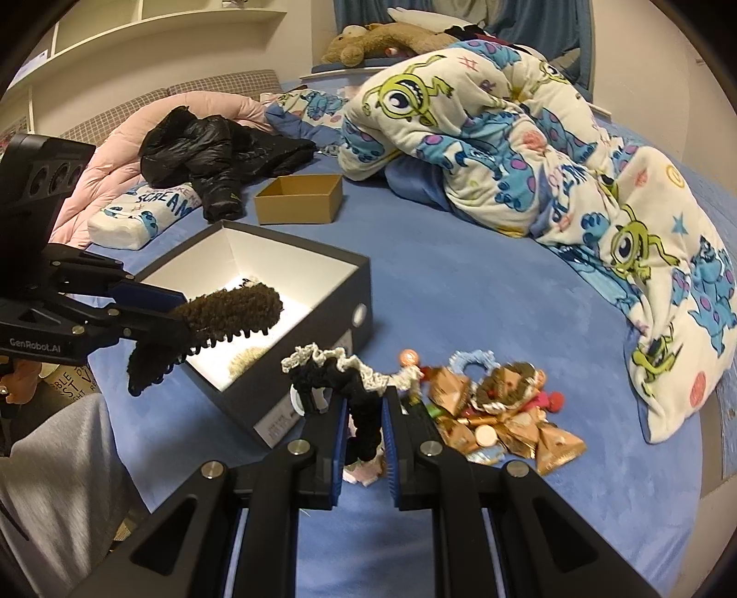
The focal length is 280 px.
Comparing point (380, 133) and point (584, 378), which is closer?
point (584, 378)

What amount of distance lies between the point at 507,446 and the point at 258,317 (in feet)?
0.873

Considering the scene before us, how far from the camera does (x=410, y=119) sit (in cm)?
55.2

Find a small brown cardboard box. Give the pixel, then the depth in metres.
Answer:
[300,198], 0.620 metres

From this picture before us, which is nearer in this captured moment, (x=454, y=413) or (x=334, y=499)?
(x=334, y=499)

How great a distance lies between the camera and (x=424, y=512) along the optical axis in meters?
0.218

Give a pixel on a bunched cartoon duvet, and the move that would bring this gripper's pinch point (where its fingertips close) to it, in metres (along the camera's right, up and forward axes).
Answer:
[530, 152], offset (0.404, 0.437, 0.383)

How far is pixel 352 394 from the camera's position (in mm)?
109

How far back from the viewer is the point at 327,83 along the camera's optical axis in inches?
46.81

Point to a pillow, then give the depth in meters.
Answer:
(138, 216), 0.609 meters

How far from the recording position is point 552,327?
0.380 metres

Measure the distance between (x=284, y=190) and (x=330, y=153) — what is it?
0.597 meters

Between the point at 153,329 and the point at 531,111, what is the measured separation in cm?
94.4

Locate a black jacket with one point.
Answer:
(217, 152)

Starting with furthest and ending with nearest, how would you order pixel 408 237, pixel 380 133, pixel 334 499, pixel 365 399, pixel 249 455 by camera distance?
1. pixel 380 133
2. pixel 408 237
3. pixel 249 455
4. pixel 365 399
5. pixel 334 499

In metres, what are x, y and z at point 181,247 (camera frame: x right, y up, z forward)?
(-0.296, 0.114, 0.383)

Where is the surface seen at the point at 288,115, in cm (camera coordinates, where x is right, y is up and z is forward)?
(-39.0, 105.0, 115.5)

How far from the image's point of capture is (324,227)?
647mm

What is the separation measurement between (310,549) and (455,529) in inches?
9.31

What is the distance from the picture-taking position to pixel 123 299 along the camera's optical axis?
13.9 cm

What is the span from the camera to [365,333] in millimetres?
355
